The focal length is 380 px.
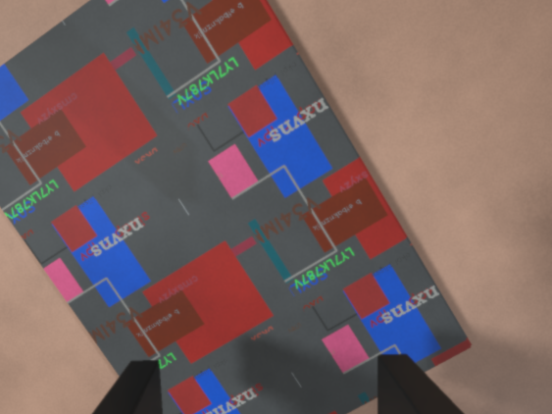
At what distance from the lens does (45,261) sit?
0.482ft

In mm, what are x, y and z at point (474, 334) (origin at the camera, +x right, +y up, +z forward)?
(84, -54, 169)

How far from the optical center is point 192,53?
0.462ft

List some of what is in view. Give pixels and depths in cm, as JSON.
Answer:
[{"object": "book", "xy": [204, 211], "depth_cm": 14.8}]

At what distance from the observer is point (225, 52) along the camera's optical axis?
141mm

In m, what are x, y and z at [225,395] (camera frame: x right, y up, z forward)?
(-0.022, -0.080, 0.157)

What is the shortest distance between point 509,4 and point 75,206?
0.185 meters

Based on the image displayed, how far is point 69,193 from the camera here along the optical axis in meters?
0.144

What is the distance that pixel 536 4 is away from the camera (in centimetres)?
15.5

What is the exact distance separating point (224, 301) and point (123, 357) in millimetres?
50

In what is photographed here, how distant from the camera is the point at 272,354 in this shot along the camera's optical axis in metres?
0.156

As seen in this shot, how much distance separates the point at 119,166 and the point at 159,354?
79 millimetres

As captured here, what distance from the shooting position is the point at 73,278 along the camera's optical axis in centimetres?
14.8

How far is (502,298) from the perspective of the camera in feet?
0.550
